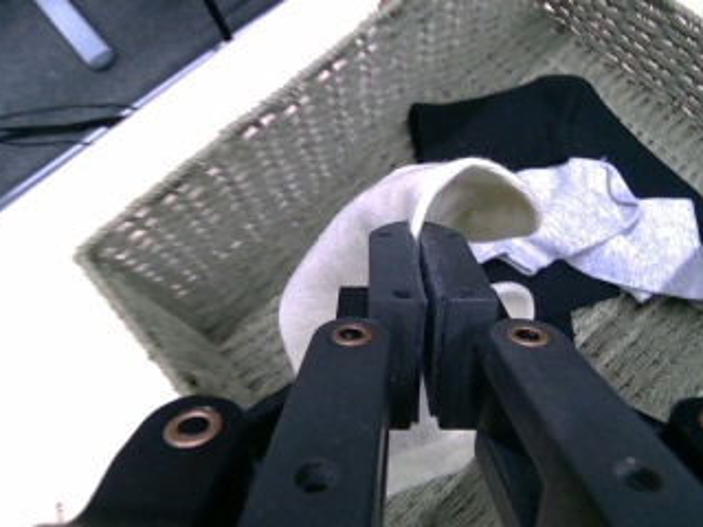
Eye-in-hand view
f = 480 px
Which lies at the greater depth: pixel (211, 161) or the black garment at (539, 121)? the black garment at (539, 121)
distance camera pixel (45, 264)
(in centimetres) 37.5 cm
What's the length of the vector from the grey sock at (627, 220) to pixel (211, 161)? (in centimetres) 25.7 cm
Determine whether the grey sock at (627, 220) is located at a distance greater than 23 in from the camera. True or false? false
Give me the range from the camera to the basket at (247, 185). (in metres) 0.292 m
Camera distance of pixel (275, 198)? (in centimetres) 32.3 cm
